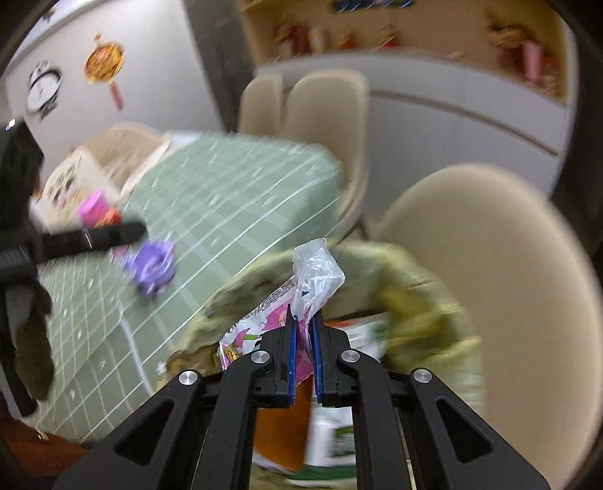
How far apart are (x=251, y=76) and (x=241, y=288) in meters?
1.67

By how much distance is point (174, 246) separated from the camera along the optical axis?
312mm

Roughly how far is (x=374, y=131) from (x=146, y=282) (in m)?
1.06

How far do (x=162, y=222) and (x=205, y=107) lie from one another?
2.07 m

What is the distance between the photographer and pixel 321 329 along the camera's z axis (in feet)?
0.31

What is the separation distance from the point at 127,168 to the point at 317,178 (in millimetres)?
658

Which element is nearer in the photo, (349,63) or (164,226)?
(164,226)

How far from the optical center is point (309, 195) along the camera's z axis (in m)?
0.34

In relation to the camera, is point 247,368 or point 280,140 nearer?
point 247,368

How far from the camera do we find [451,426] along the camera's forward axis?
0.145 feet

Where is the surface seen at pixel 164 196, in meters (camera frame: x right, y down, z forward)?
(-0.302, -0.127, 0.438)

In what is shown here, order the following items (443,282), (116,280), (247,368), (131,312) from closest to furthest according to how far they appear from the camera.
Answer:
(247,368) → (443,282) → (131,312) → (116,280)

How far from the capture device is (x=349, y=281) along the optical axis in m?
0.20

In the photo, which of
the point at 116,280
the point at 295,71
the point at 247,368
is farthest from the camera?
the point at 295,71

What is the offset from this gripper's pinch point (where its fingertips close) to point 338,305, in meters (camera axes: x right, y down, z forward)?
(0.033, 0.011, 0.079)

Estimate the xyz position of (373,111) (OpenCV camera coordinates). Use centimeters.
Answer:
(31.9, -63.4, 86.0)

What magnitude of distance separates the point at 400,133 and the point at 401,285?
93.1cm

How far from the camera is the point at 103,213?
0.38 meters

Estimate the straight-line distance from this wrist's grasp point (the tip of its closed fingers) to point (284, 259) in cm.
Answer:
6.7

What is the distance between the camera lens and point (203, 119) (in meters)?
1.84

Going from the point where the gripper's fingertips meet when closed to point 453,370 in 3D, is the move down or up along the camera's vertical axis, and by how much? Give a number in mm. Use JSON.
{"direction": "down", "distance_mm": 47}

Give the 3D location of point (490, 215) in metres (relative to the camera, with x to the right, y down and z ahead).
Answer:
(0.152, -0.031, 0.141)

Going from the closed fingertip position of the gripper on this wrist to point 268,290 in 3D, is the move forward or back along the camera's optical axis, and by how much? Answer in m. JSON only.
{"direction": "forward", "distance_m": 0.053}

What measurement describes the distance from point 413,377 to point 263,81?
1.33 metres

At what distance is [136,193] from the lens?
19.87 inches

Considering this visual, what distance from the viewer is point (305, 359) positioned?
10.7 centimetres
